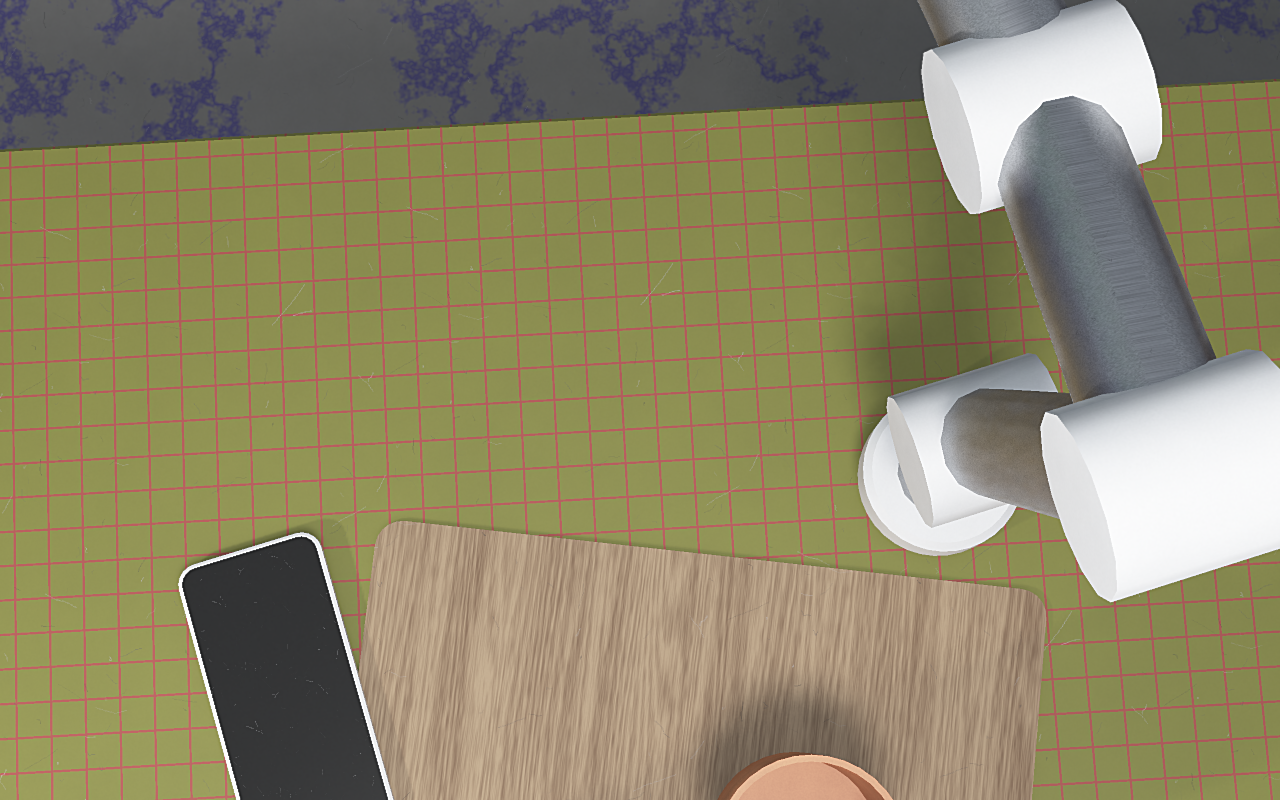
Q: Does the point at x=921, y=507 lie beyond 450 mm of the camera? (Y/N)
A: Y
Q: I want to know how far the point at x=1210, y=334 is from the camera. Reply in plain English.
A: From the viewpoint of this photo, the point at x=1210, y=334 is 1082 mm away.
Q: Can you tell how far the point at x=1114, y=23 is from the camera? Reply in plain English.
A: In this image, the depth of the point at x=1114, y=23 is roughly 718 mm.
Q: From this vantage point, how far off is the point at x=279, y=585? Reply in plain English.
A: The image puts the point at x=279, y=585 at a depth of 1053 mm.
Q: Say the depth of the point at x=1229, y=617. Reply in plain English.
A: The image puts the point at x=1229, y=617 at a depth of 1060 mm.
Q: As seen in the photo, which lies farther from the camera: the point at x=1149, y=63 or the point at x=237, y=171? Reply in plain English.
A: Seen from the camera, of the point at x=1149, y=63 and the point at x=237, y=171 the further one is the point at x=237, y=171.
